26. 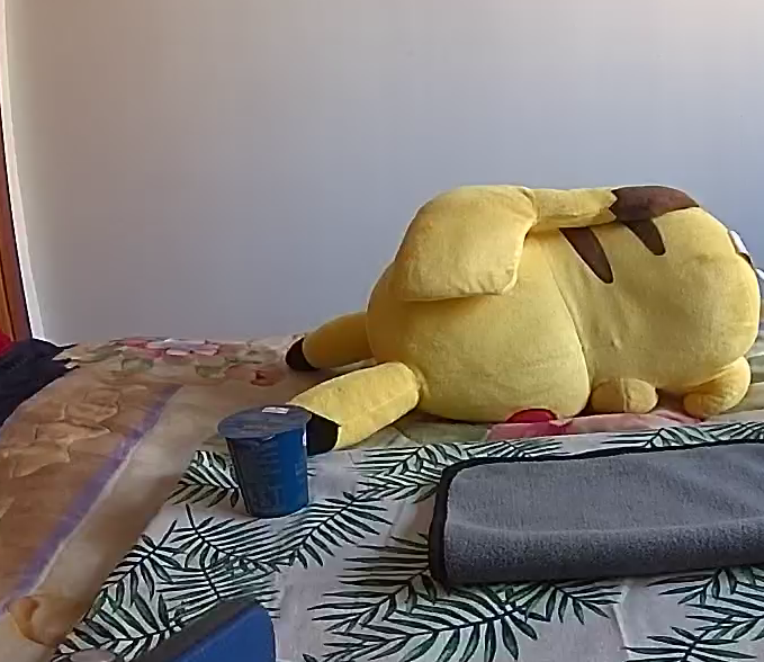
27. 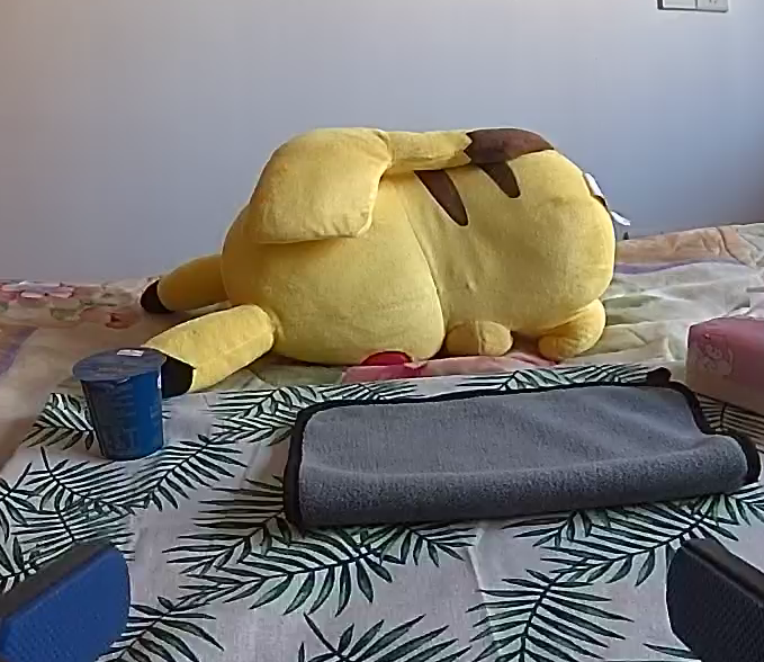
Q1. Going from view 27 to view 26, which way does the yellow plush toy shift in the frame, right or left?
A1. Right.

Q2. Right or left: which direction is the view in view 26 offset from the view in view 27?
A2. Left.

